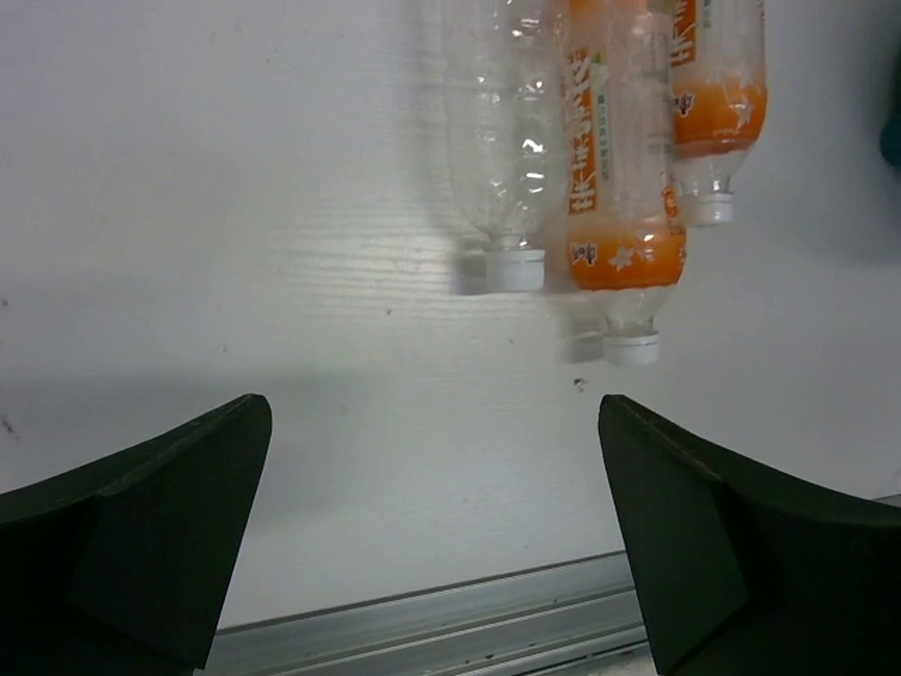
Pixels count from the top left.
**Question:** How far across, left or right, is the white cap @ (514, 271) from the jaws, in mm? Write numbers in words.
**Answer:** Right: thirty-six millimetres

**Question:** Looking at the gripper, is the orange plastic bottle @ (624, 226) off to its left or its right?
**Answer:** Right

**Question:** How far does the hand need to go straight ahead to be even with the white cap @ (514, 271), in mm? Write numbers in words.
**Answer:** One hundred twenty-one millimetres

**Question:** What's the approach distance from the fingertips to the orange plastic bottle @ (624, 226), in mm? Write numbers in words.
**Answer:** One hundred forty-one millimetres

